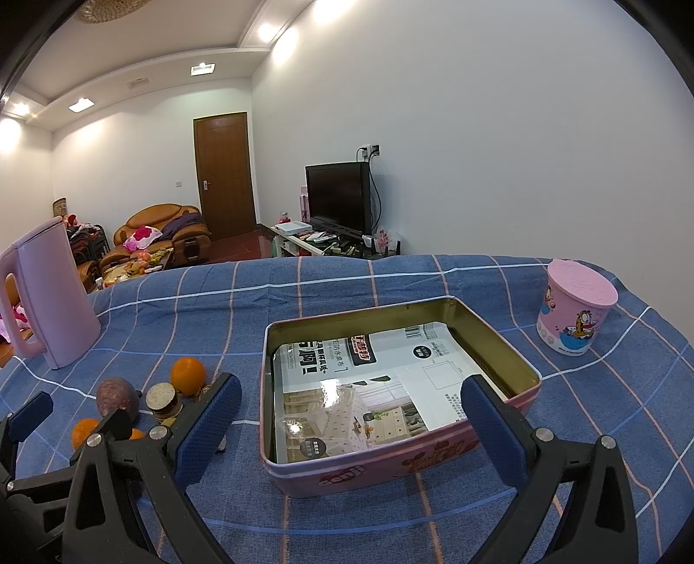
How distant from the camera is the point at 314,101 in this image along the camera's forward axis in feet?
6.003

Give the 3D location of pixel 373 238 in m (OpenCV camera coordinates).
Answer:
(0.125, -0.323, 1.404)

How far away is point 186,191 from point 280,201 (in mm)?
1688

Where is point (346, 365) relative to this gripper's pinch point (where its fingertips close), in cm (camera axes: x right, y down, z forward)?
(-0.5, 2.9, 12.5)

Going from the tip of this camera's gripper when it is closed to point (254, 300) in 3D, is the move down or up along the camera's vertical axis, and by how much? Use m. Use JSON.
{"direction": "up", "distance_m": 0.034}

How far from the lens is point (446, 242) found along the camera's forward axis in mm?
1254

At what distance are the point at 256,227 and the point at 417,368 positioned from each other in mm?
4409

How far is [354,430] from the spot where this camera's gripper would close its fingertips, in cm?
8.8

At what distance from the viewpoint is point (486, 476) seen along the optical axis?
139 mm

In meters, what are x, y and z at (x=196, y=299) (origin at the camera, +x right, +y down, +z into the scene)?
(-0.206, 0.000, 0.315)

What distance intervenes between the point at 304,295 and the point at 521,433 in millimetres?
281

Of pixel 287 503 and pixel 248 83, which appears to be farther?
pixel 248 83

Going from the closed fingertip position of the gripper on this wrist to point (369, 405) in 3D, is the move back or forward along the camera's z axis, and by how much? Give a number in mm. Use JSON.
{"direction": "forward", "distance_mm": 81}

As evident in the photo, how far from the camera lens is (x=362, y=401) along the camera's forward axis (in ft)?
0.705

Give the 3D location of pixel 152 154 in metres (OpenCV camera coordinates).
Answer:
(-2.944, -2.150, 2.689)

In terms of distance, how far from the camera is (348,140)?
1647 mm

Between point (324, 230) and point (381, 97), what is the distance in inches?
41.22

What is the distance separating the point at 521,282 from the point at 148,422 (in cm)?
46.9

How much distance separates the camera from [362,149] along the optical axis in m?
1.524

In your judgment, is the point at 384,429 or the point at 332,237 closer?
the point at 384,429

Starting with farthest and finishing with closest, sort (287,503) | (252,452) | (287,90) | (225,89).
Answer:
(225,89) → (287,90) → (252,452) → (287,503)

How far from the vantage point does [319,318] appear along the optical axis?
0.253 meters

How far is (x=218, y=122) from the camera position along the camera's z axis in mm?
3104

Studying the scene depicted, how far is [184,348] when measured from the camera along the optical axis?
280 millimetres

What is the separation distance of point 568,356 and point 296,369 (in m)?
0.314

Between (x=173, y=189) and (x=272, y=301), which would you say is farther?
(x=173, y=189)

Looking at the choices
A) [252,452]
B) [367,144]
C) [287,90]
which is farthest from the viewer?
[287,90]
